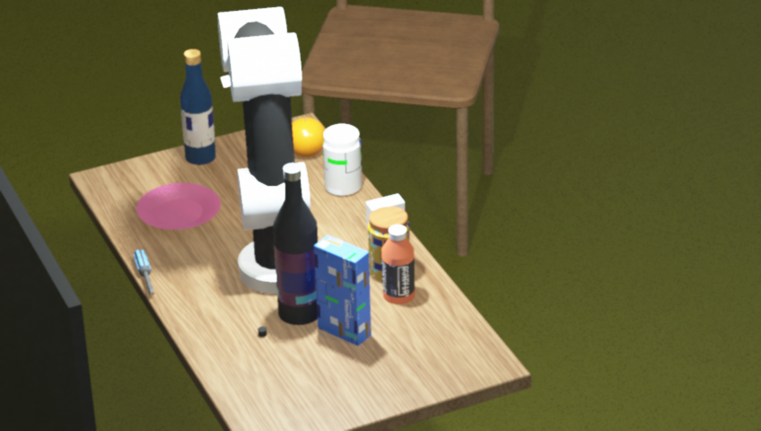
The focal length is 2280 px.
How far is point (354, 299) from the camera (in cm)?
385.5
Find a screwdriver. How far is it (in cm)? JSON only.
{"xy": [144, 268], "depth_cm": 408.1}
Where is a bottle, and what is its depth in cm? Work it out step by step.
Position in the image: (397, 267)
Edges: (382, 264), (414, 264)
Apparent span = 414 - 382 = 32 px
Actual span ~ 5.5 cm
Distance from the camera = focal length * actual span / apparent span = 2280 * 5.5 / 32 = 391.9 cm
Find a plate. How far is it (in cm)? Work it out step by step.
Position in the image: (178, 206)
Edges: (136, 206), (219, 206)
Apparent span = 219 - 136 = 83 px
Actual span ~ 15.5 cm
Distance from the camera = focal length * actual span / apparent span = 2280 * 15.5 / 83 = 425.8 cm
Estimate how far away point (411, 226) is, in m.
5.80
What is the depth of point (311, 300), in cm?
394.3
